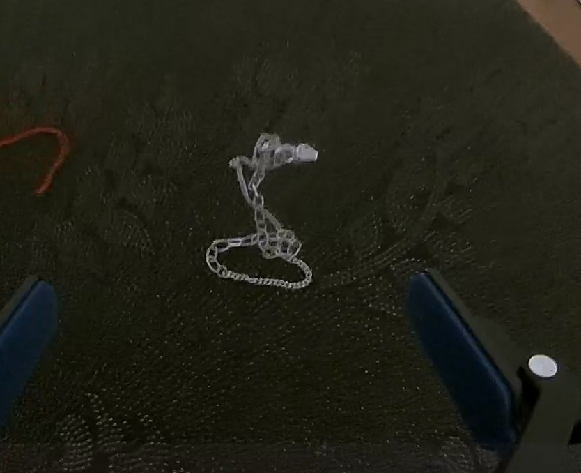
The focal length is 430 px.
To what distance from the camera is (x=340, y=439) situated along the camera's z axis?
16.8 cm

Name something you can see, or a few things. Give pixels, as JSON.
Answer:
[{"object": "silver chain", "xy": [258, 217]}]

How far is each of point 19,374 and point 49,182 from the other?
0.156 m

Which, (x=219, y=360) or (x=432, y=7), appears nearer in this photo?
(x=219, y=360)

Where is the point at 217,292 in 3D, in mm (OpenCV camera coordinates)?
(-33, 26, 192)

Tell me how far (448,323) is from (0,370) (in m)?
0.101

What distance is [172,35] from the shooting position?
26.6cm

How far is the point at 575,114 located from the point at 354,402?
26.5cm

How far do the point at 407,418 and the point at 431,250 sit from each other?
0.084m

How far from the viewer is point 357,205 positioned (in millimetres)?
218

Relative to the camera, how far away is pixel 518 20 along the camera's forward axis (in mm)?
316

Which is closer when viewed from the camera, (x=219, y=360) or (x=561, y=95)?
(x=219, y=360)

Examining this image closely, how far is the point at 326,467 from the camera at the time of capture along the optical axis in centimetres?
16.2

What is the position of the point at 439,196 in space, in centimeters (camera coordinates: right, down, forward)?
(8.2, -1.9, 22.5)

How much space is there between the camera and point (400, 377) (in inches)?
7.15

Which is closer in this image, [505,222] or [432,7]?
[505,222]

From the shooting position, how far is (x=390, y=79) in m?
0.261

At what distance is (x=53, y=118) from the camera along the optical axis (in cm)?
22.6
